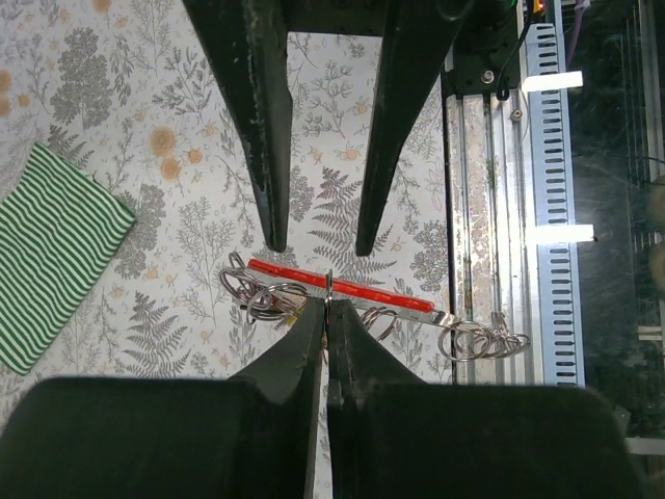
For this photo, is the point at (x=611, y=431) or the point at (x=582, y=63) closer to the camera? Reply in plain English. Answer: It looks like the point at (x=611, y=431) is nearer.
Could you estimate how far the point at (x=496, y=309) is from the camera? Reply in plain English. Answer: The camera is 17.5 inches from the point at (x=496, y=309).
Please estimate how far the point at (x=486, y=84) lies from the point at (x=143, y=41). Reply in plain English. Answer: They're about 18.4 inches apart.
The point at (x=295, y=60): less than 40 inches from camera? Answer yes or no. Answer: yes
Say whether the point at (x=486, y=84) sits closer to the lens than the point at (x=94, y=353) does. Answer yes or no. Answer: yes
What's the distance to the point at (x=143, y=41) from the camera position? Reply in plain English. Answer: The depth is 22.1 inches.
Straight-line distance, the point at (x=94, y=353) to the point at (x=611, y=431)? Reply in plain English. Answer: About 25.0 inches apart.
